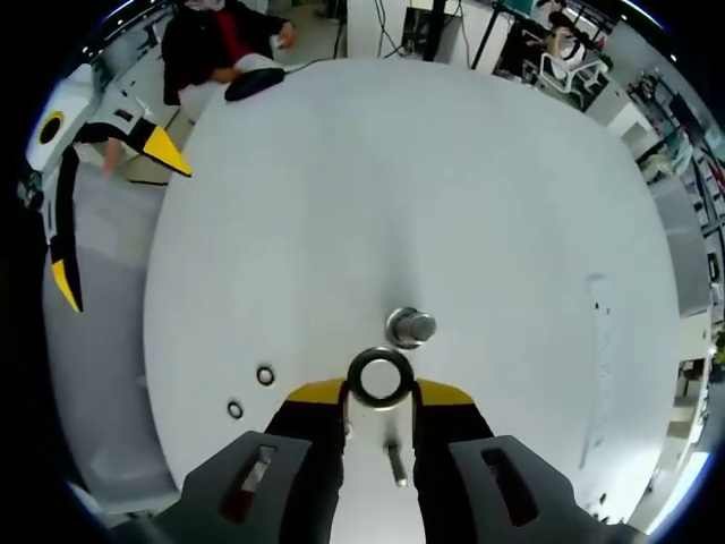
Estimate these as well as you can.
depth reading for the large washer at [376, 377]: 8 inches
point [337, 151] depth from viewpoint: 10 inches
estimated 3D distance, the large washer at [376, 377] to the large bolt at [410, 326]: 3 inches
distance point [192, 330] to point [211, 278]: 2 inches
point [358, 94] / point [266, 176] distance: 7 inches
